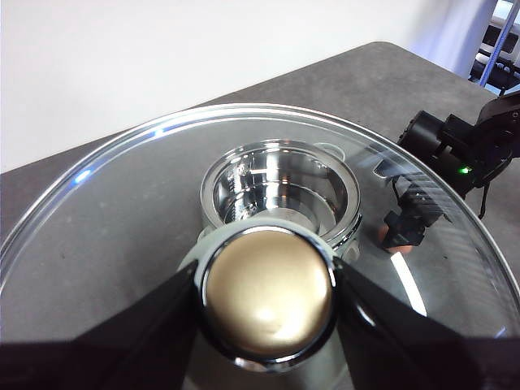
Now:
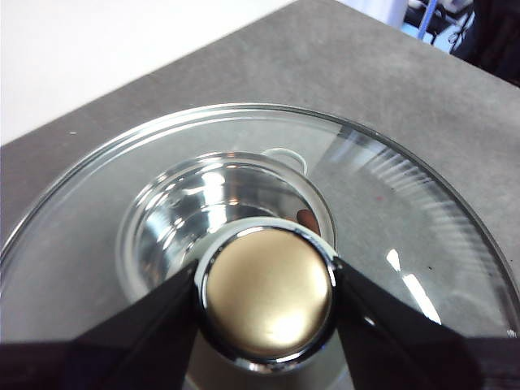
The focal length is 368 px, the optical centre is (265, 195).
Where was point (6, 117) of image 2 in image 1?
[130, 109]
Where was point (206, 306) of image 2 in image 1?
moved
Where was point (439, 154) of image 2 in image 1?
hidden
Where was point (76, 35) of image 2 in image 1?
[189, 55]
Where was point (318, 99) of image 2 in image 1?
[370, 120]
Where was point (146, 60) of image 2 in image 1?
[235, 80]
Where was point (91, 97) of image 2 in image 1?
[190, 104]
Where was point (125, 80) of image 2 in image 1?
[217, 94]
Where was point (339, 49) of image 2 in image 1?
[395, 84]
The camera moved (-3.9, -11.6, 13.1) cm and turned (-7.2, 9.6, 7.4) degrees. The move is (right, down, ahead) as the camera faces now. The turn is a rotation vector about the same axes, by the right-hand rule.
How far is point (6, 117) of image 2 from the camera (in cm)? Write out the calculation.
In image 1: (130, 109)
Lens distortion: small
Corrected for the turn = (130, 109) rotated by (7.2, -9.6, -7.4) degrees = (33, 74)
Disparity in y = 74 - 117 = -43 px
Pixels from centre = 74 - 195 = -121 px
Depth = (focal length * move down - pixels from centre * move ahead) / disparity = (368 * (-11.6) - (-121) * 13.1) / (-43) = (-4268.8 - (-1585.1)) / (-43) = -2683.7 / (-43) = 62.4 cm
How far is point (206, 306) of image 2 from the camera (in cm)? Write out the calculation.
In image 1: it moved, so can't triangulate
Depth by eye ~ 10.3 cm
